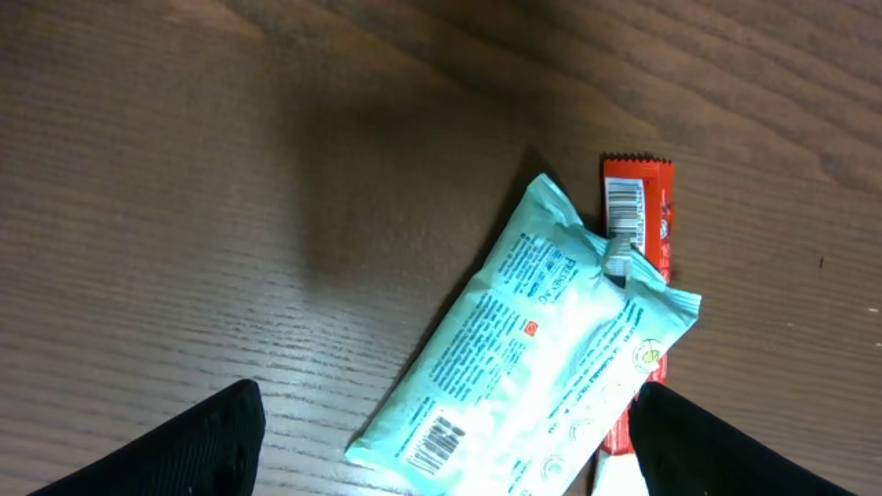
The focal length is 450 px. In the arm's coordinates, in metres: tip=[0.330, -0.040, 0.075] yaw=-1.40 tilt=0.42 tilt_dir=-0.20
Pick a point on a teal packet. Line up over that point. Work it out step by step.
Teal packet: pixel (510, 398)
Where the gripper would land: (407, 317)
Error right in the image: about 0.037 m
Error up in the image: about -0.026 m
Image right, in the arm's axes = (cos(yaw), sin(yaw)) = (cos(-1.40), sin(-1.40)) = (0.170, -0.985)
Image up, in the arm's axes = (-sin(yaw), cos(yaw)) = (0.985, 0.170)
Move = error right * image right + error up * image up = 0.037 * (0.170, -0.985) + (-0.026) * (0.985, 0.170) = (-0.019, -0.041) m
New position = tip + move = (0.330, -0.040) + (-0.019, -0.041) = (0.311, -0.081) m
Distance to move = sqrt((-0.019)^2 + (-0.041)^2) = 0.045 m
Lined up before moving (within 0.02 m)? 0.045 >= 0.02, so no
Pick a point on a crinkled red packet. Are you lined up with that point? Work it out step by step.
Crinkled red packet: pixel (638, 178)
Where the gripper would land: (407, 317)
Error right in the image: about 0.094 m
Error up in the image: about 0.058 m
Image right, in the arm's axes = (cos(yaw), sin(yaw)) = (cos(-1.40), sin(-1.40)) = (0.170, -0.985)
Image up, in the arm's axes = (-sin(yaw), cos(yaw)) = (0.985, 0.170)
Move = error right * image right + error up * image up = 0.094 * (0.170, -0.985) + 0.058 * (0.985, 0.170) = (0.073, -0.083) m
New position = tip + move = (0.330, -0.040) + (0.073, -0.083) = (0.403, -0.123) m
Distance to move = sqrt(0.073^2 + (-0.083)^2) = 0.111 m
Lined up (within 0.02 m)? 0.111 >= 0.02, so no
